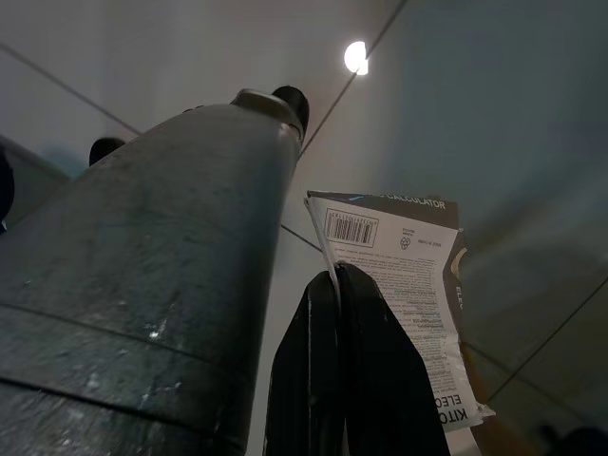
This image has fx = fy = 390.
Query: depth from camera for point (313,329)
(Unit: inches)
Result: 3.1 inches
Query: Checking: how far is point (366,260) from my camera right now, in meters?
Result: 0.142 meters
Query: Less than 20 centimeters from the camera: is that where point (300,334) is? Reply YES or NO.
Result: YES
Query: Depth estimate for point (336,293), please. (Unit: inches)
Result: 3.7 inches
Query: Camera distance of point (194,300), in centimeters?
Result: 8.6 centimeters
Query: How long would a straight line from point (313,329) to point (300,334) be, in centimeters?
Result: 0.3 centimeters
